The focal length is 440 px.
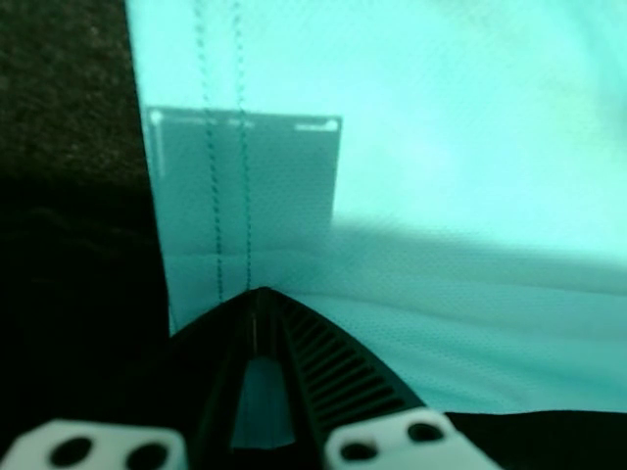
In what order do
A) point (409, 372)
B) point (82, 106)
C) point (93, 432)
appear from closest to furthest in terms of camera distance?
point (93, 432), point (82, 106), point (409, 372)

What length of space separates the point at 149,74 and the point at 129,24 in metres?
0.011

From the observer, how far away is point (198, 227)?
118mm

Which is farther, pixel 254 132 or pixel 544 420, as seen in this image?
pixel 544 420

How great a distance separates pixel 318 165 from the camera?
0.117 meters

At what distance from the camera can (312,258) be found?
0.423ft

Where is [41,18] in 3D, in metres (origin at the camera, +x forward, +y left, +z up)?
(0.093, 0.055, 0.044)

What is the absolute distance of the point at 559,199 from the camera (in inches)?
5.14

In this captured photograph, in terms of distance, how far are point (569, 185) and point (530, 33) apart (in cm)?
4.5

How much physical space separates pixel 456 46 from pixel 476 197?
0.041 metres

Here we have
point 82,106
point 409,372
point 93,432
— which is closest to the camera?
point 93,432

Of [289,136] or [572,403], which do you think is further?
[572,403]

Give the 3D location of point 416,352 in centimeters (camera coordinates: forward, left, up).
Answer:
(14.6, -3.7, -4.1)

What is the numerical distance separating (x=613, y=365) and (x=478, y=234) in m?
0.082

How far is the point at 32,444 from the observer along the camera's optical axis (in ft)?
0.230

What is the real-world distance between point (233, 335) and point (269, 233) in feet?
0.101

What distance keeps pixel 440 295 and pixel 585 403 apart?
0.085m

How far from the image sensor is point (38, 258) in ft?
0.379

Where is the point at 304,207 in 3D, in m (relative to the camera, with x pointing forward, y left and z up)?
(0.121, 0.000, 0.006)

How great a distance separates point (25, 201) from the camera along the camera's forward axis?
4.29 inches

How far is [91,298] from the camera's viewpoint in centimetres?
12.2

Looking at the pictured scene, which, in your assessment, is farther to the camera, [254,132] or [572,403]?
[572,403]

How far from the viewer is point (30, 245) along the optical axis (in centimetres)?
11.4
